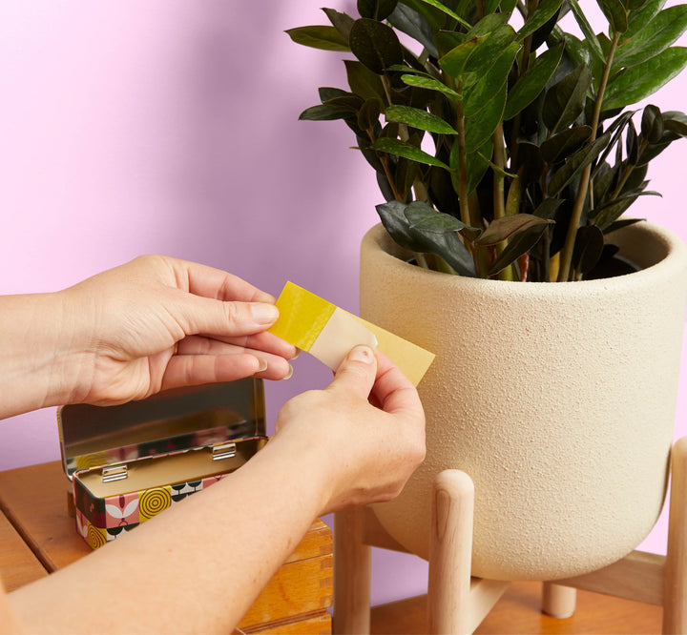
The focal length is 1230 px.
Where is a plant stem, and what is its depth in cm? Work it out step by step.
Position in the image: (585, 174)
Opposite edges: (562, 281), (615, 33)
Size in pixels = √((615 - 562)² + (281 - 33)²) = 254 px
Physical size ≈ 18.3 cm
Distance = focal length × physical size / size in pixels = 1230 × 18.3 / 254 = 88.6 cm
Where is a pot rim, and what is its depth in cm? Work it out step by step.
Position in the image: (541, 290)
Opposite edges: (364, 250), (684, 264)
Size in pixels = √((684 - 364)² + (264 - 250)²) = 320 px
Physical size ≈ 22.0 cm
Distance = focal length × physical size / size in pixels = 1230 × 22.0 / 320 = 84.6 cm
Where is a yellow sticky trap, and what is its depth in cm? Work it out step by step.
Position in the image: (341, 334)
Opposite edges: (278, 307), (428, 366)
Size in pixels = √((428 - 278)² + (366 - 307)²) = 161 px
Physical size ≈ 11.5 cm
Distance = focal length × physical size / size in pixels = 1230 × 11.5 / 161 = 87.9 cm
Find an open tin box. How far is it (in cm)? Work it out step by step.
Position in the image: (155, 452)
Opposite edges: (72, 488), (263, 404)
Size in pixels = √((263 - 72)² + (488 - 404)²) = 209 px
Physical size ≈ 15.1 cm
Distance = focal length × physical size / size in pixels = 1230 × 15.1 / 209 = 88.9 cm
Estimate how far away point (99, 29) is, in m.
0.948
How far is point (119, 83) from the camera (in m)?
0.965
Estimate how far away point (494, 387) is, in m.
0.828
